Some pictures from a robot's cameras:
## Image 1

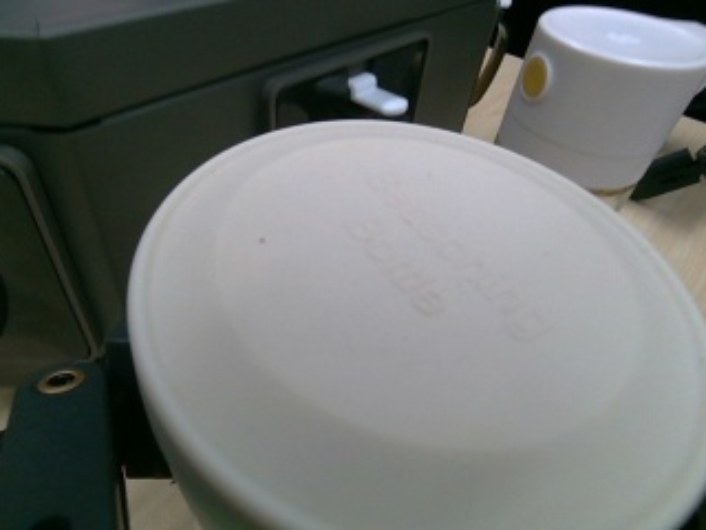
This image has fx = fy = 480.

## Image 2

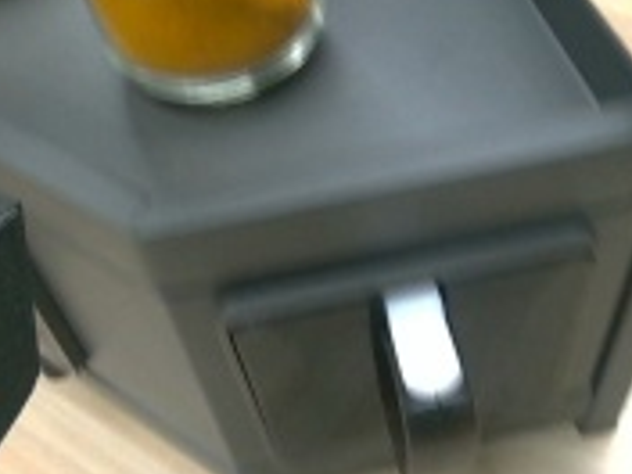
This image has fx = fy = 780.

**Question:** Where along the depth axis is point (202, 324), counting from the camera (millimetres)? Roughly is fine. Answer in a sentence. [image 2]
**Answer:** The camera is separated from point (202, 324) by 179 millimetres.

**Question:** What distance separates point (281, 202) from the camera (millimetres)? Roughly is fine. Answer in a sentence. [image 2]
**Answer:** The distance between the lens and point (281, 202) is 155 millimetres.

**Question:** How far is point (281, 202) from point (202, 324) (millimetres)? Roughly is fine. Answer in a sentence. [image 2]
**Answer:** The straight-line distance between point (281, 202) and point (202, 324) is 40 millimetres.

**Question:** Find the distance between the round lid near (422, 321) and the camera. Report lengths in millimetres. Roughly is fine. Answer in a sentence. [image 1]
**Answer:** From the lens, the round lid near (422, 321) is about 72 millimetres away.

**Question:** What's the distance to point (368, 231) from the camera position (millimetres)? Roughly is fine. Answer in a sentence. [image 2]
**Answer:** From where the picture was taken, point (368, 231) is about 164 millimetres away.

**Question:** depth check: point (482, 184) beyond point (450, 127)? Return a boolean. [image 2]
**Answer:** false

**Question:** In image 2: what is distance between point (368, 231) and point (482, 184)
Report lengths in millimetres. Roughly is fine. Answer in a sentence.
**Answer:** A straight line from point (368, 231) to point (482, 184) would be 26 millimetres long.

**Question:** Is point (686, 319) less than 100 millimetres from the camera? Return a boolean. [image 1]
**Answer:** true

